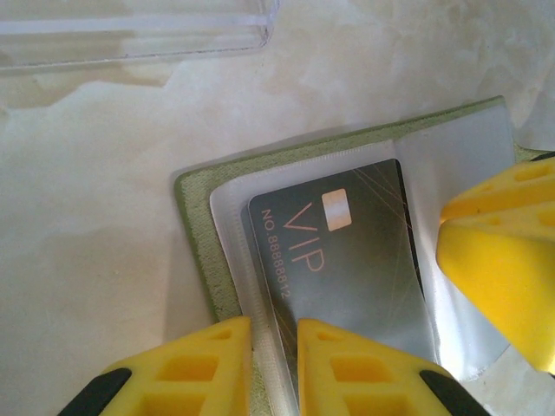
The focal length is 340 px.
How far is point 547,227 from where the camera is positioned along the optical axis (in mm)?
77

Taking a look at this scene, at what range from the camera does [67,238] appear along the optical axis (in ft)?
0.253

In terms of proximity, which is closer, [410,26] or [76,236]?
[76,236]

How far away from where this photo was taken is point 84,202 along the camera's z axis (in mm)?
79

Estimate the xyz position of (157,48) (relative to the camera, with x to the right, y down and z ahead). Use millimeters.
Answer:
(-29, -41, 86)

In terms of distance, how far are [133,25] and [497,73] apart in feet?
0.537

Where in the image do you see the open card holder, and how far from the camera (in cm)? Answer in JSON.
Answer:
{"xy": [196, 247], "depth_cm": 9.1}

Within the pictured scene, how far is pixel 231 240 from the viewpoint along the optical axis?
9.3 cm

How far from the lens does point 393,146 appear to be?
11.9 centimetres

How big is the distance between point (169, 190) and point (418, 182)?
0.086m

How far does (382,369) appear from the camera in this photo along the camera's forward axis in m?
0.068

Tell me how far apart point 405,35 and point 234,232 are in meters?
0.104

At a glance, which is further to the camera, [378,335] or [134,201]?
[378,335]

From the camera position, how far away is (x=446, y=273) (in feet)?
0.334

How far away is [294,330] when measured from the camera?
0.098 m

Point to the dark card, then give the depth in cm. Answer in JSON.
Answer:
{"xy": [347, 260], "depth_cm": 10.5}

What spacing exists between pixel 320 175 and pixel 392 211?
29 mm

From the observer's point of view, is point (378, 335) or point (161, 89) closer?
point (161, 89)

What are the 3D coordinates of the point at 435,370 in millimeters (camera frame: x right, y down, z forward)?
(31, 30, 64)
